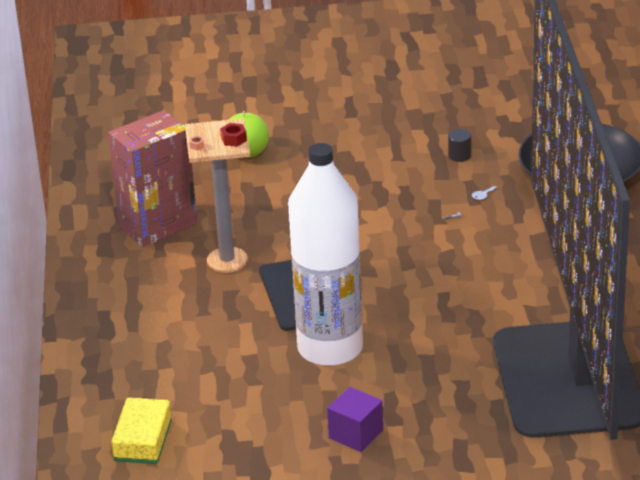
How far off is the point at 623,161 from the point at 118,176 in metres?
0.75

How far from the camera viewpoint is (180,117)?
10.714ft

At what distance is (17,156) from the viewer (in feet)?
10.93

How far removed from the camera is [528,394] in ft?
8.73

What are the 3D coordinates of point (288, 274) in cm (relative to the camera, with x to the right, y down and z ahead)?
(-4.4, 4.8, 289.9)

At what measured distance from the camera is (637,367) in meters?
2.71

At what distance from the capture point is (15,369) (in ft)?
9.97

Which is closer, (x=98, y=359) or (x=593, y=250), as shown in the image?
(x=593, y=250)

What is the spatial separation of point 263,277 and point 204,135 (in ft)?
0.72

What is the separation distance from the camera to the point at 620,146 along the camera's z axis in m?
3.11

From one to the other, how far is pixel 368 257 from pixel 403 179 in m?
0.20

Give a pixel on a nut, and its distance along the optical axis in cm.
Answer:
(233,134), 279.6 cm

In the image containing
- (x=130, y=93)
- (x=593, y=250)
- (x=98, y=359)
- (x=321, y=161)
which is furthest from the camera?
(x=130, y=93)

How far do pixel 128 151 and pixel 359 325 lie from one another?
0.43 meters

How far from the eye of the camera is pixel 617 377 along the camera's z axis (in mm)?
2349

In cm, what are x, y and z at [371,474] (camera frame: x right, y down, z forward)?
(6.4, 29.0, 256.5)

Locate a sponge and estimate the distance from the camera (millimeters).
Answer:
(141, 431), 2598 millimeters

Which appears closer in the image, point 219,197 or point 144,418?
point 144,418

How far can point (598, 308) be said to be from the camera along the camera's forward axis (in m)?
2.40
